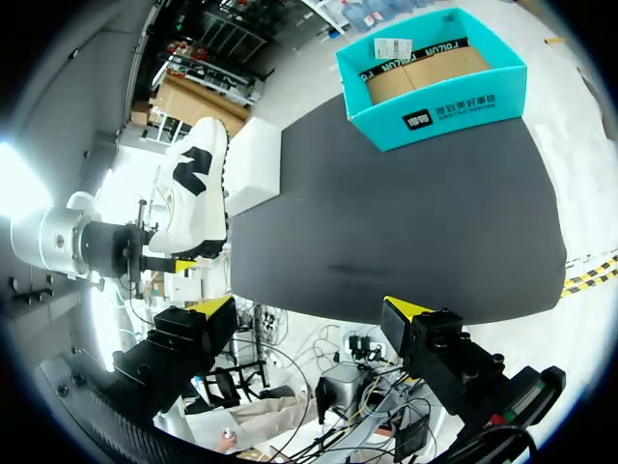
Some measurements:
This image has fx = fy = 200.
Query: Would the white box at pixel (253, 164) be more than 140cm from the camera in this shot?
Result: No.
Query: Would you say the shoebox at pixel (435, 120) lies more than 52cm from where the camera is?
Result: No.
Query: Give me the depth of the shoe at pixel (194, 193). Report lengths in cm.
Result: 26.1
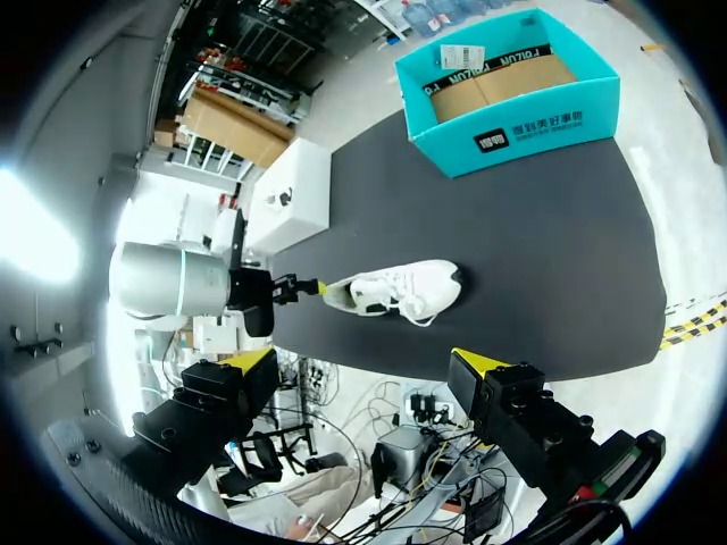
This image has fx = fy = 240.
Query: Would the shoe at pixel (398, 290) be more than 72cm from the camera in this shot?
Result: No.
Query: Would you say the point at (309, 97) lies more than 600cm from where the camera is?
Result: No.
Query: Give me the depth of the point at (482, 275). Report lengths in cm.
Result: 39.9
